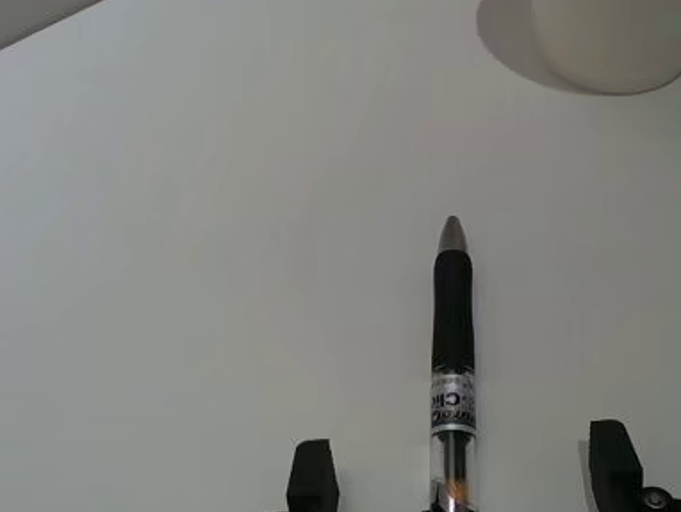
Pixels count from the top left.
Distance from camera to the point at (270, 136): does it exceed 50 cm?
No
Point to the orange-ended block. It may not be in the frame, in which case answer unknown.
unknown
